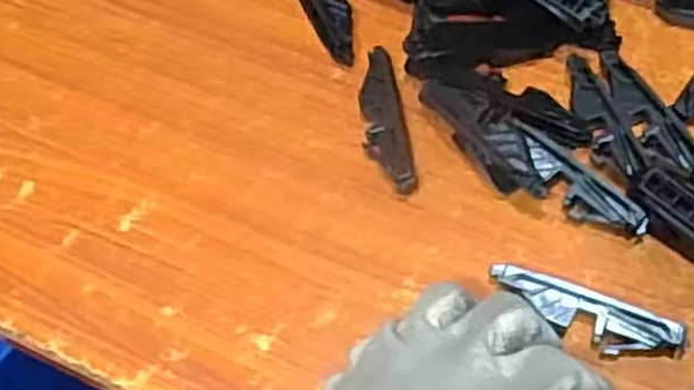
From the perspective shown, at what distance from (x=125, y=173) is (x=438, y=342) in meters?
0.19

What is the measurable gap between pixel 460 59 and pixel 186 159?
14.4cm

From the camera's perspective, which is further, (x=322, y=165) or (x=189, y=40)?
(x=189, y=40)

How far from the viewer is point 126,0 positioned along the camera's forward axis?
1.557ft

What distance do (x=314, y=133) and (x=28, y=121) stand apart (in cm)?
14.6

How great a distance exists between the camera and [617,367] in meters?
0.33

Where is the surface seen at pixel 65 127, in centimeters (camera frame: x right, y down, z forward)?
(-14.1, -3.4, 42.7)

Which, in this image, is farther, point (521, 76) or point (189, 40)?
point (189, 40)

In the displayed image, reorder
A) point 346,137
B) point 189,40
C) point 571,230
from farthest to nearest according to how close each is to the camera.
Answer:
1. point 189,40
2. point 346,137
3. point 571,230

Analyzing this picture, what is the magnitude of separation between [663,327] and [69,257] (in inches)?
10.33

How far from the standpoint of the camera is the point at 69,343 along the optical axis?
36.9cm

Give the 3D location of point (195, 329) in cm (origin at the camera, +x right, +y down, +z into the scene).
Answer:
(-6.5, 5.8, 36.5)

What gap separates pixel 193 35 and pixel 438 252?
187mm

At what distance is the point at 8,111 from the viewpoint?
436mm

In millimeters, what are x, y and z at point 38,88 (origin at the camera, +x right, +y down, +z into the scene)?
(-159, -55, 443)

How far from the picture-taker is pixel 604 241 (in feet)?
1.19

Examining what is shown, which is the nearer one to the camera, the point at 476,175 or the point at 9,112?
the point at 476,175

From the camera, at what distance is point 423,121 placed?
1.328ft

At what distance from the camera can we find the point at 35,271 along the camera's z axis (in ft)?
1.28

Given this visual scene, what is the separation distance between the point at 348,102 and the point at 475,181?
7.8 centimetres

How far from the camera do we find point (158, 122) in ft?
1.40

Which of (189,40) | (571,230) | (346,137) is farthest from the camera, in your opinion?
(189,40)

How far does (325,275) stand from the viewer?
372 millimetres
